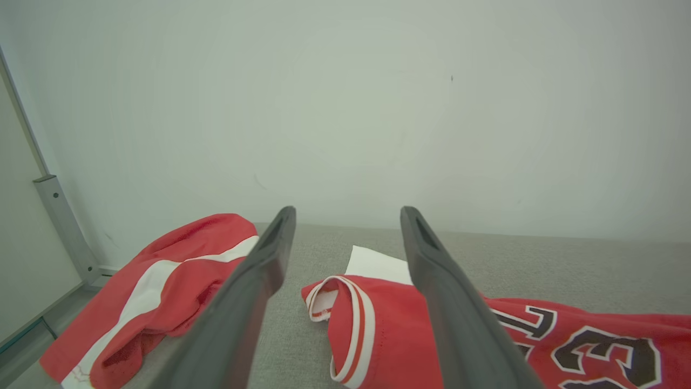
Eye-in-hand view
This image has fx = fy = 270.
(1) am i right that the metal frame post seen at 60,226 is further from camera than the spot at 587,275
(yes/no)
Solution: yes
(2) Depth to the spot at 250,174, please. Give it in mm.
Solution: The camera is 556 millimeters from the spot at 250,174.
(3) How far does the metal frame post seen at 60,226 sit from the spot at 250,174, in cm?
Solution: About 48.0 centimeters, straight-line.
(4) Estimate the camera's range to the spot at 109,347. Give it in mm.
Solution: The camera is 192 millimeters from the spot at 109,347.
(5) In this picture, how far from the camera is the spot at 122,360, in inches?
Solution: 7.7 inches.
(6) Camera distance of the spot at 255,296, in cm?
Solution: Around 6.9 centimeters.
